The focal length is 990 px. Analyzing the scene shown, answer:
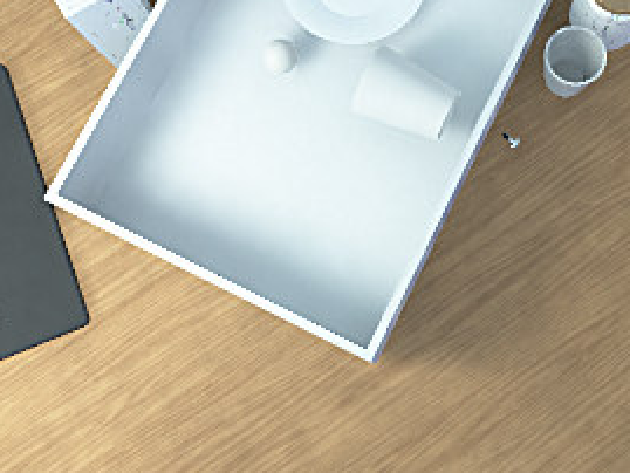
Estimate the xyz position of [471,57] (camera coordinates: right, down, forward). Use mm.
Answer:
(196, -223, 1216)

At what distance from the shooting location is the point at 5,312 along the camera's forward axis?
1.228 meters

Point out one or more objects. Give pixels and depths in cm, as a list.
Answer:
- cup (572, 59): 119.6 cm

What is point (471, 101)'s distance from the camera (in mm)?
1208

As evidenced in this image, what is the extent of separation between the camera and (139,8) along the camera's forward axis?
1.135 m

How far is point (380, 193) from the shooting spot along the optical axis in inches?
47.49

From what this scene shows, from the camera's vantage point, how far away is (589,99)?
3.922ft

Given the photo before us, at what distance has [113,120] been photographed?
3.846 ft

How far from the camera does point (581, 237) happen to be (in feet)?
3.854

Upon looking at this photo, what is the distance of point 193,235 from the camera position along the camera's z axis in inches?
48.23
